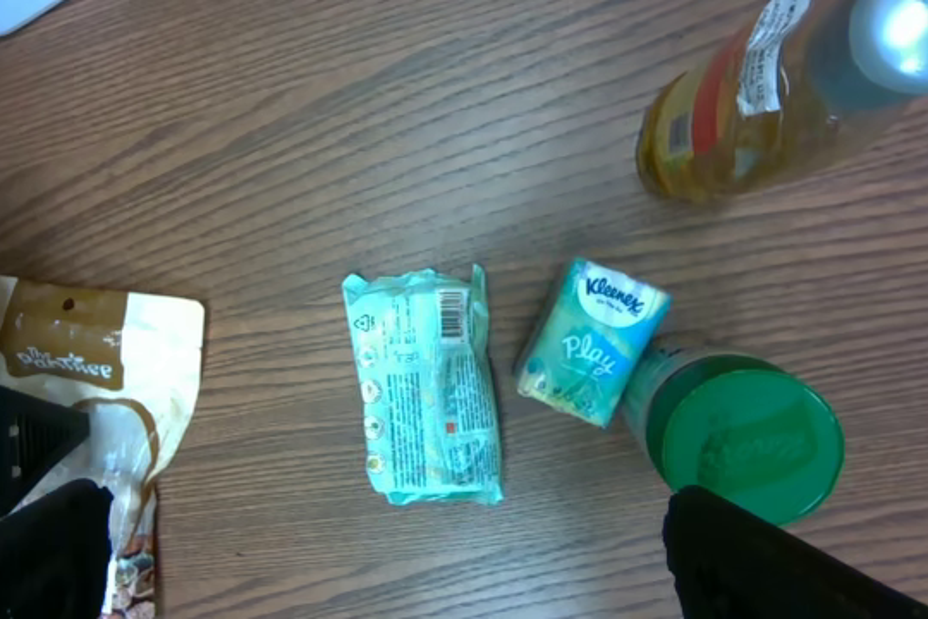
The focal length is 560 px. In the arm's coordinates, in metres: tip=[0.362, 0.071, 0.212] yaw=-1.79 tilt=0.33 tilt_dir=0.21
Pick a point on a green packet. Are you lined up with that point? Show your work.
Green packet: pixel (418, 312)
Going straight down, the gripper lands at: (456, 327)
Offset right in the image ~ -0.020 m
Offset up in the image ~ 0.007 m
Image right, in the arm's axes = (cos(yaw), sin(yaw)) = (cos(-1.79), sin(-1.79)) = (-0.217, -0.976)
Image up, in the arm's axes = (-sin(yaw), cos(yaw)) = (0.976, -0.217)
Move = offset right * image right + offset up * image up = -0.020 * (-0.217, -0.976) + 0.007 * (0.976, -0.217) = (0.011, 0.018) m
New position = tip + move = (0.362, 0.071) + (0.011, 0.018) = (0.373, 0.089) m
Length of the move = sqrt(0.011**2 + 0.018**2) = 0.021 m
Lined up (within 0.02 m)? 0.021 >= 0.02, so no
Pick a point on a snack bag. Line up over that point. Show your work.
Snack bag: pixel (93, 349)
Going straight down, the gripper lands at: (456, 327)
Offset right in the image ~ -0.227 m
Offset up in the image ~ -0.026 m
Image right, in the arm's axes = (cos(yaw), sin(yaw)) = (cos(-1.79), sin(-1.79)) = (-0.217, -0.976)
Image up, in the arm's axes = (-sin(yaw), cos(yaw)) = (0.976, -0.217)
Move = offset right * image right + offset up * image up = -0.227 * (-0.217, -0.976) + (-0.026) * (0.976, -0.217) = (0.024, 0.227) m
New position = tip + move = (0.362, 0.071) + (0.024, 0.227) = (0.386, 0.298) m
Length of the move = sqrt(0.024**2 + 0.227**2) = 0.228 m
Lined up before the move (within 0.02 m)? 0.228 >= 0.02, so no
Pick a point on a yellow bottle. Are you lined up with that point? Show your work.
Yellow bottle: pixel (812, 78)
Going straight down, the gripper lands at: (456, 327)
Offset right in the image ~ 0.098 m
Offset up in the image ~ 0.088 m
Image right, in the arm's axes = (cos(yaw), sin(yaw)) = (cos(-1.79), sin(-1.79)) = (-0.217, -0.976)
Image up, in the arm's axes = (-sin(yaw), cos(yaw)) = (0.976, -0.217)
Move = offset right * image right + offset up * image up = 0.098 * (-0.217, -0.976) + 0.088 * (0.976, -0.217) = (0.065, -0.115) m
New position = tip + move = (0.362, 0.071) + (0.065, -0.115) = (0.427, -0.044) m
Length of the move = sqrt(0.065**2 + (-0.115)**2) = 0.132 m
Lined up (within 0.02 m)? 0.132 >= 0.02, so no
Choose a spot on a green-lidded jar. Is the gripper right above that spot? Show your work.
Green-lidded jar: pixel (736, 429)
Going straight down, the gripper lands at: (456, 327)
Offset right in the image ~ 0.111 m
Offset up in the image ~ -0.026 m
Image right, in the arm's axes = (cos(yaw), sin(yaw)) = (cos(-1.79), sin(-1.79)) = (-0.217, -0.976)
Image up, in the arm's axes = (-sin(yaw), cos(yaw)) = (0.976, -0.217)
Move = offset right * image right + offset up * image up = 0.111 * (-0.217, -0.976) + (-0.026) * (0.976, -0.217) = (-0.049, -0.103) m
New position = tip + move = (0.362, 0.071) + (-0.049, -0.103) = (0.313, -0.032) m
Length of the move = sqrt((-0.049)**2 + (-0.103)**2) = 0.114 m
Lined up (within 0.02 m)? 0.114 >= 0.02, so no
